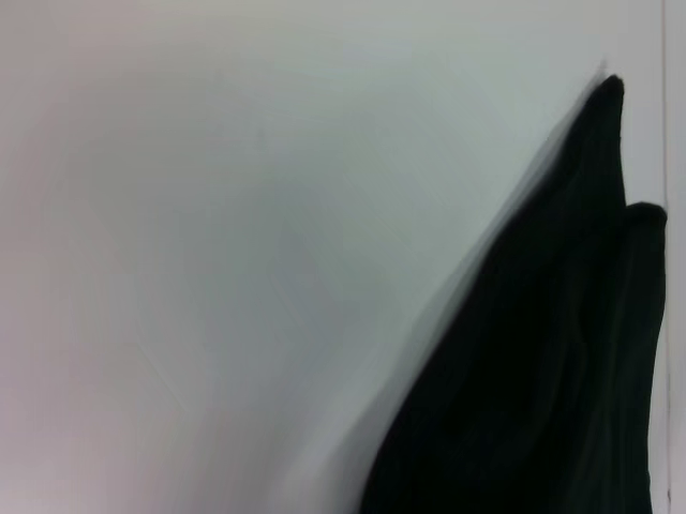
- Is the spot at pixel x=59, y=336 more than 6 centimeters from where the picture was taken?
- yes
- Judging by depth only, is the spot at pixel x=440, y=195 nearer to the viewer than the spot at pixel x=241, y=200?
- no
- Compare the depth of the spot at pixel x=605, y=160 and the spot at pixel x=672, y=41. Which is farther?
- the spot at pixel x=672, y=41
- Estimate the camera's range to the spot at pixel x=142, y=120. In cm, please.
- 10.5 centimeters
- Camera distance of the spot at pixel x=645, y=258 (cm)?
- 26.3 centimeters
